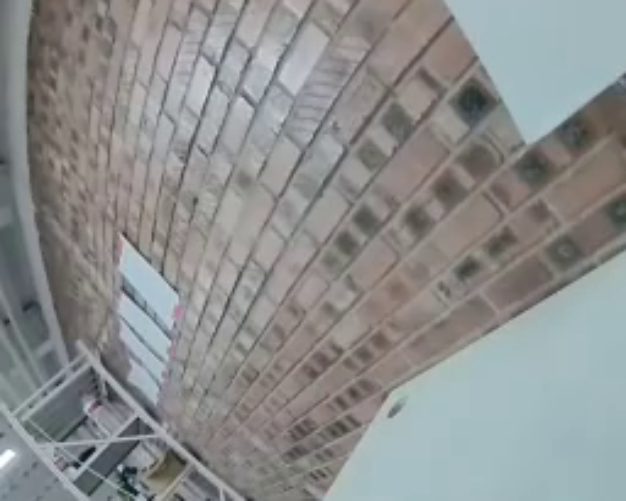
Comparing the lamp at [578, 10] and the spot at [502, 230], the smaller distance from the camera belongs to the lamp at [578, 10].
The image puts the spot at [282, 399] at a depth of 44 inches.
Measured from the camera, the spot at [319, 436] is 43 inches away.
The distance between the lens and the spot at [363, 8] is 20 inches.
